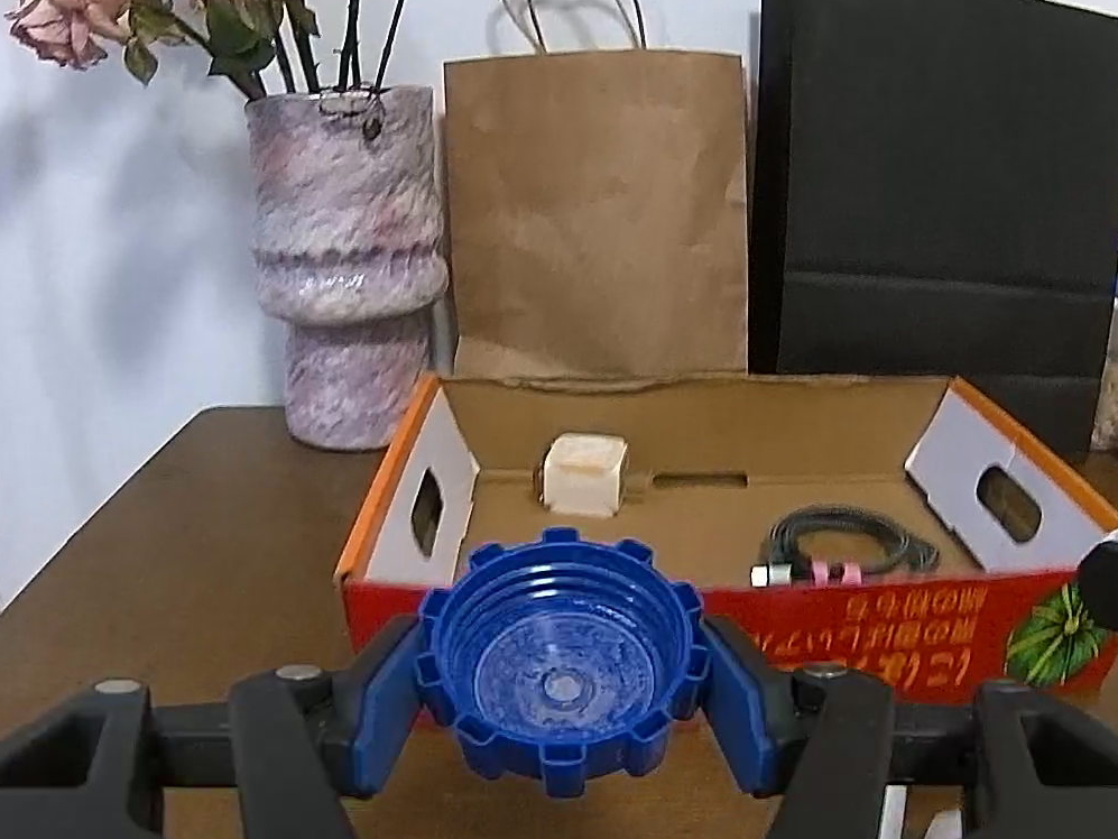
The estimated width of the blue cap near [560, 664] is 4.8 centimeters.
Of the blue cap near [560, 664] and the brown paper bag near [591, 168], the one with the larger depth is the brown paper bag.
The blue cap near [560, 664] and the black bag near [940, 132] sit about 46.2 centimeters from each other.
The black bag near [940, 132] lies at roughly 46.9 centimeters from the camera.
